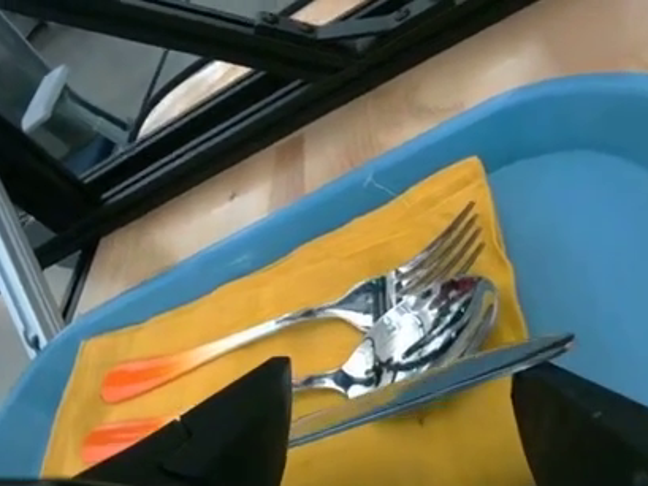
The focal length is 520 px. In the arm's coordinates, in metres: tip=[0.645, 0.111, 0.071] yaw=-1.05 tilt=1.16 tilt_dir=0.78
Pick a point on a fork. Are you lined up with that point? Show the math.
Fork: at (452, 246)
Going straight down, the gripper lands at: (483, 460)
Offset right in the picture ~ 0.006 m (measured parallel to the ground, though from here the point appears left of the landing spot)
Offset up in the picture ~ 0.070 m
Picture right, in the arm's axes = (cos(yaw), sin(yaw)) = (cos(-1.05), sin(-1.05)) = (0.498, -0.867)
Picture up, in the arm's axes = (-sin(yaw), cos(yaw)) = (0.867, 0.498)
Move = offset right * picture right + offset up * picture up = 0.006 * (0.498, -0.867) + 0.070 * (0.867, 0.498) = (0.064, 0.030) m
Goal = tip + move = (0.645, 0.111) + (0.064, 0.030) = (0.709, 0.141) m
Length of the move = sqrt(0.064**2 + 0.030**2) = 0.071 m
Lined up (within 0.02 m)? 0.071 >= 0.02, so no
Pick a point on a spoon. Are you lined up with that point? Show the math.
Spoon: at (428, 323)
Going straight down, the gripper lands at: (483, 460)
Offset right in the picture ~ -0.007 m
Offset up in the picture ~ 0.042 m
Picture right, in the arm's axes = (cos(yaw), sin(yaw)) = (cos(-1.05), sin(-1.05)) = (0.498, -0.867)
Picture up, in the arm's axes = (-sin(yaw), cos(yaw)) = (0.867, 0.498)
Move = offset right * picture right + offset up * picture up = -0.007 * (0.498, -0.867) + 0.042 * (0.867, 0.498) = (0.033, 0.027) m
Goal = tip + move = (0.645, 0.111) + (0.033, 0.027) = (0.678, 0.138) m
Length of the move = sqrt(0.033**2 + 0.027**2) = 0.043 m
Lined up (within 0.02 m)? 0.043 >= 0.02, so no
